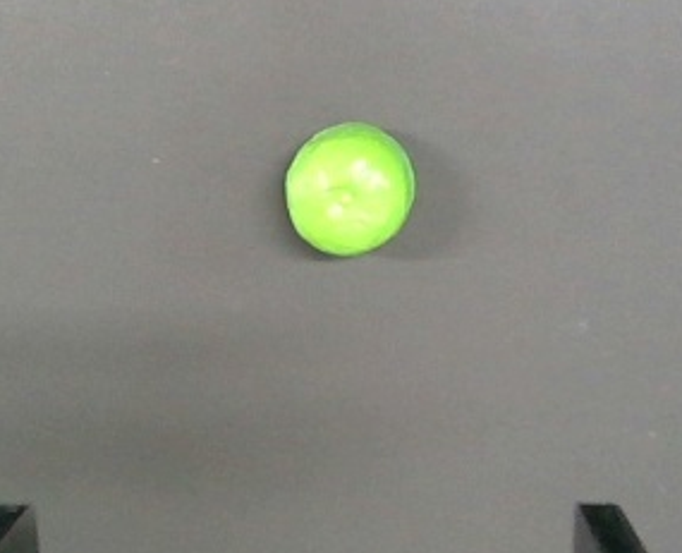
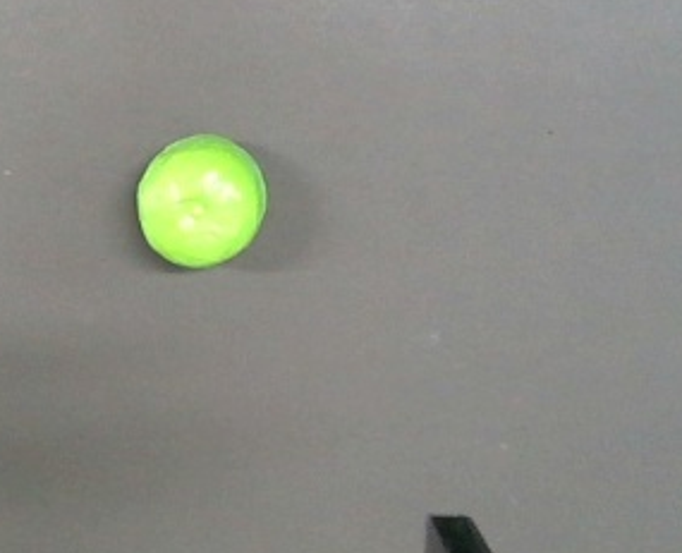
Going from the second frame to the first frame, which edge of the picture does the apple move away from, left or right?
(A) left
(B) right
A
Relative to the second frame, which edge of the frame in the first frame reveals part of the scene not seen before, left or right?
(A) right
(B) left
B
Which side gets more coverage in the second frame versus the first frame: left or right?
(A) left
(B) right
B
